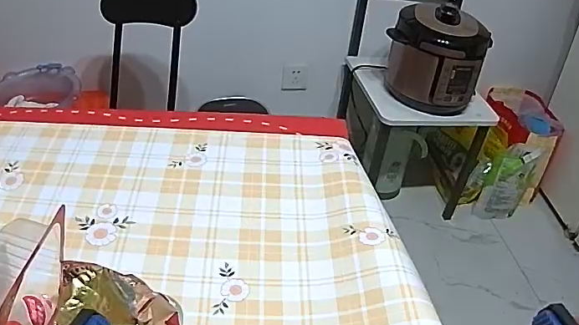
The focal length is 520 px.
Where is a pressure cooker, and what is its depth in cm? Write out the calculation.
Pixel: (436, 59)
Opposite edges: (390, 42), (479, 73)
Size in pixels = sqrt((479 - 390)^2 + (73 - 42)^2) = 94 px
Physical size: about 26.0 cm
Distance = focal length * physical size / size in pixels = 520 * 26.0 / 94 = 143.8 cm
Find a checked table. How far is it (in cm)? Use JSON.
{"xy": [253, 208], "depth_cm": 62.9}
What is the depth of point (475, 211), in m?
1.766
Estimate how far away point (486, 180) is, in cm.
168.5
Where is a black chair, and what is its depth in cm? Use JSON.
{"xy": [149, 2], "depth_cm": 114.4}
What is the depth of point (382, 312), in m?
0.498
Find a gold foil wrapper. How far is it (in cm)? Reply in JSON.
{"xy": [120, 305], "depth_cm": 33.9}
